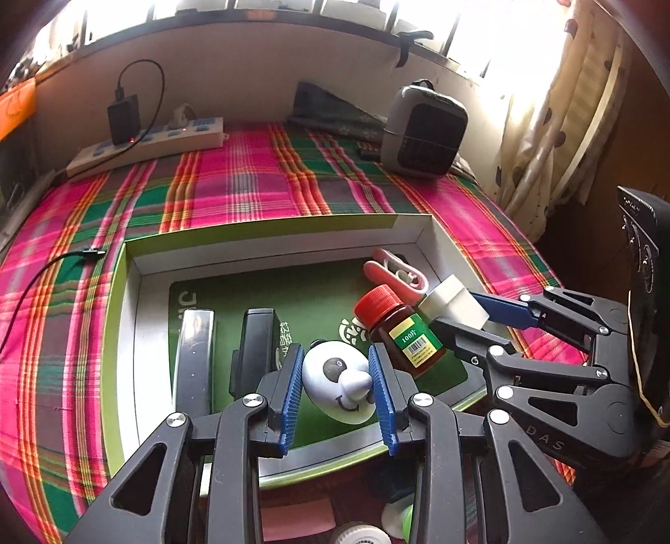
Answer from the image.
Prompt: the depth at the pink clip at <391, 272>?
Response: That's 7.5 in.

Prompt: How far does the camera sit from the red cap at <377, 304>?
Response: Close to 5.9 in.

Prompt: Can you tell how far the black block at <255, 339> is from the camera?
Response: That's 4.6 in.

